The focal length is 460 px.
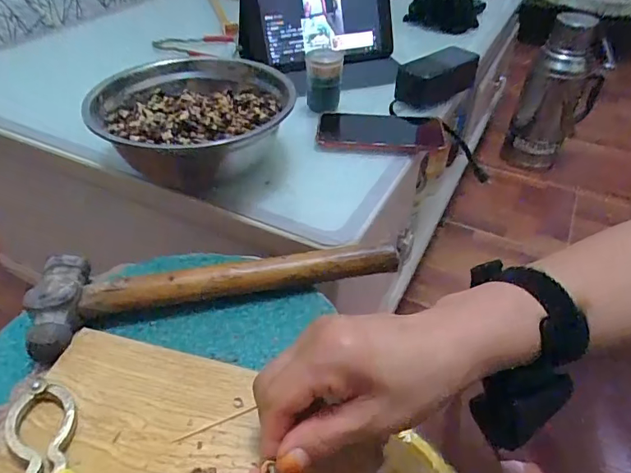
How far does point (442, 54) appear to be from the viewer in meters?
0.643

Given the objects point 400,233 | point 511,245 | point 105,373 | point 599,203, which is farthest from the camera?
point 599,203

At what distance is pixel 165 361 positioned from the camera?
335 millimetres

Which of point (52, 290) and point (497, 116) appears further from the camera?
point (497, 116)

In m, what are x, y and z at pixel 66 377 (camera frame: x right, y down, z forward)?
(-0.174, 0.098, 0.322)

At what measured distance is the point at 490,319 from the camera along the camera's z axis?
10.37 inches

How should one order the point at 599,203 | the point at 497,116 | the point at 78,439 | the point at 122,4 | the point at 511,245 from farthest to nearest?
the point at 122,4 → the point at 497,116 → the point at 599,203 → the point at 511,245 → the point at 78,439

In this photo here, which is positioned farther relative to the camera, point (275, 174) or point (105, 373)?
point (275, 174)

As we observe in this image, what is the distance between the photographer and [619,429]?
1.065 ft

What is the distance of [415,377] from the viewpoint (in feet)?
0.778

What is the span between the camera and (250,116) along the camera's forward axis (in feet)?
1.596

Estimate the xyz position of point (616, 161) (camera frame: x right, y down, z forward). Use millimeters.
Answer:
(887, -222, 1359)

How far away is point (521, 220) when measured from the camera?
47.32 inches

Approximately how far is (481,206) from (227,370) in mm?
985

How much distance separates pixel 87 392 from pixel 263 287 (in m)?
0.150

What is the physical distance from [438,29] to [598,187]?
2.460ft

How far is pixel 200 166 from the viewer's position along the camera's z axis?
45.0 cm

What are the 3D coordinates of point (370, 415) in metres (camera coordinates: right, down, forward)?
(0.028, 0.091, 0.234)

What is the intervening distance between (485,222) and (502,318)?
98.3cm

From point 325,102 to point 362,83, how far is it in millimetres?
130

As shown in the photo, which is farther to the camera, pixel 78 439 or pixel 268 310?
pixel 268 310

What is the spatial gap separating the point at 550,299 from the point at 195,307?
0.869ft

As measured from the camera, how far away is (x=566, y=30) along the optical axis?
3.847 feet
